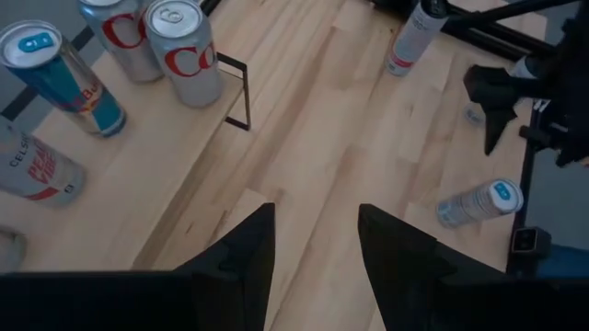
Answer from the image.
Measured from the camera, the blue can located at (60, 77) is 26 centimeters away.
Measured from the camera, point (441, 67) is 66 centimeters away.
Measured from the camera, point (326, 226) is 51 centimeters away.
Measured from the camera, point (103, 192) is 35 centimeters away.
Measured from the camera, point (209, 89) is 37 centimeters away.
Measured from the camera, point (286, 28) is 65 centimeters away.
